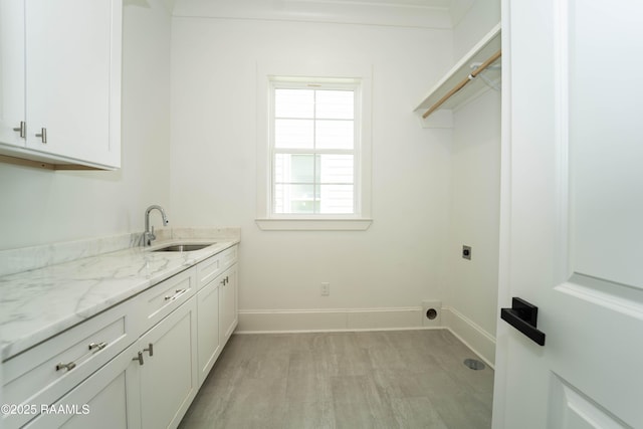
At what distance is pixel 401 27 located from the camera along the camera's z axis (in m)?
2.22

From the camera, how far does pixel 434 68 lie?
2.25 metres

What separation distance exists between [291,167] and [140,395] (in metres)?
1.94

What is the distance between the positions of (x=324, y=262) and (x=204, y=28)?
2518mm

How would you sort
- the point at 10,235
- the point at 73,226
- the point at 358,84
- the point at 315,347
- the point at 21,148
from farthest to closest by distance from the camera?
the point at 358,84, the point at 315,347, the point at 73,226, the point at 10,235, the point at 21,148

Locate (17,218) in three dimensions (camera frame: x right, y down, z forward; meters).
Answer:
(-1.41, 0.02, 1.04)

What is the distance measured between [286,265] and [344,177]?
107 cm

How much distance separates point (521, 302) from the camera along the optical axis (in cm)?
56

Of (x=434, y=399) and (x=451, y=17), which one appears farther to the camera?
(x=451, y=17)

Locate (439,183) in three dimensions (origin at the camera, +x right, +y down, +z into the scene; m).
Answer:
(1.20, -0.32, 2.27)

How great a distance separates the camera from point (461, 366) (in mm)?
1716

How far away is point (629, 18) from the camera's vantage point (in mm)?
382

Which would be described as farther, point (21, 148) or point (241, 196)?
point (241, 196)

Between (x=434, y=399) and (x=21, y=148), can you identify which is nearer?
(x=21, y=148)

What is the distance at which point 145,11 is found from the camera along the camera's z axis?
180 centimetres

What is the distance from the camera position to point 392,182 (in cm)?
226

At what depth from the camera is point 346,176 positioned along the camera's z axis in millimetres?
2354

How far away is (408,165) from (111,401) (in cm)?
245

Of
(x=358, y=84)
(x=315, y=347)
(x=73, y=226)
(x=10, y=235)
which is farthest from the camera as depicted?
(x=358, y=84)

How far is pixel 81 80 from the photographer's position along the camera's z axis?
37.7 inches

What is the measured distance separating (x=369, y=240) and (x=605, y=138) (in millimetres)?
1882

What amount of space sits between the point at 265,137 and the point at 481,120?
6.23 ft

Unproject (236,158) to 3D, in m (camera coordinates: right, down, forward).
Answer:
(-0.82, -0.54, 2.17)
